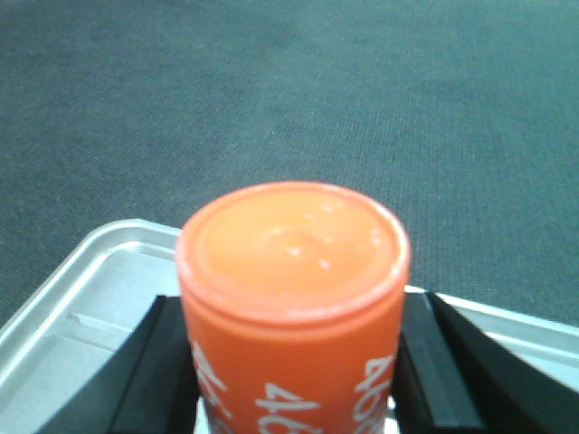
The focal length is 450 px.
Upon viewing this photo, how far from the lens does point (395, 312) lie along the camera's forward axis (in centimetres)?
7.6

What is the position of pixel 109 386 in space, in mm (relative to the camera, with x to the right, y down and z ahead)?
(-30, 31, 76)

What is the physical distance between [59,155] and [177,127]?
6.4cm

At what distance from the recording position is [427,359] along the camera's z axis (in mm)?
82

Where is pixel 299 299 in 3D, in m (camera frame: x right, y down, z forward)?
(0.002, 0.015, 0.070)

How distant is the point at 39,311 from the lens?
0.157m

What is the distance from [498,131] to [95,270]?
244 millimetres

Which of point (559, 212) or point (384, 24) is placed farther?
point (384, 24)

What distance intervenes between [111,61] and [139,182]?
0.147 m

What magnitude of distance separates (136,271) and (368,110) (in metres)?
0.184

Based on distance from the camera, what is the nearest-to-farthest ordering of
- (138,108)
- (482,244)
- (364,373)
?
(364,373) < (482,244) < (138,108)

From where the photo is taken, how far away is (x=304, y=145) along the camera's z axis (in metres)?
0.258

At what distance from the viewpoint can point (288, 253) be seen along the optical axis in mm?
80

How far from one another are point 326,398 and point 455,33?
41.3cm

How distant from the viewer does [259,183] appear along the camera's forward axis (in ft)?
0.748

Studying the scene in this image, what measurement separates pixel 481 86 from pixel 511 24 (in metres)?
0.157

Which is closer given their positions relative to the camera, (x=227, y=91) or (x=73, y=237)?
(x=73, y=237)

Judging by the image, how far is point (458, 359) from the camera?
82 mm

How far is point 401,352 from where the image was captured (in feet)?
0.282

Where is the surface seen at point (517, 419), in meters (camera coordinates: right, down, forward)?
(0.033, 0.031, 0.065)

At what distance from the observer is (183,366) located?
81mm

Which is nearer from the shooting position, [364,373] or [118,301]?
[364,373]

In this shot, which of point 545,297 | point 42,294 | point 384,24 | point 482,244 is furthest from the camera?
point 384,24
